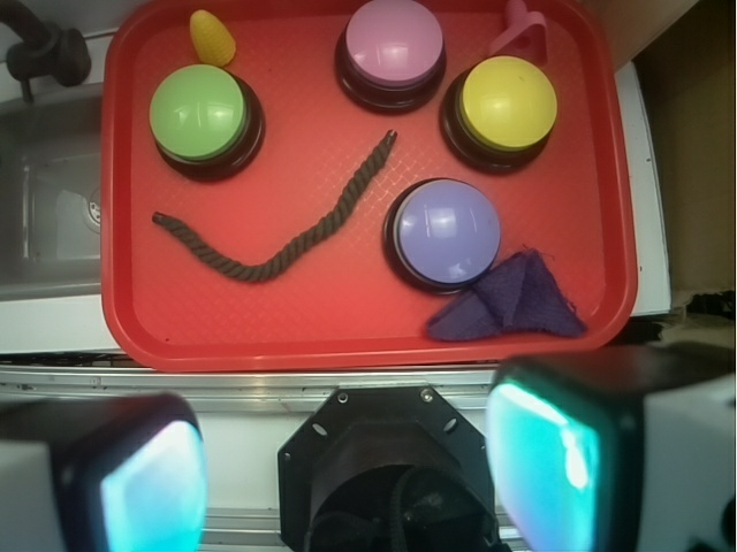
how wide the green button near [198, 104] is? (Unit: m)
My estimate is 0.071 meters.
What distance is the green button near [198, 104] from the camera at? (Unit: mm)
Looks like 265 millimeters.
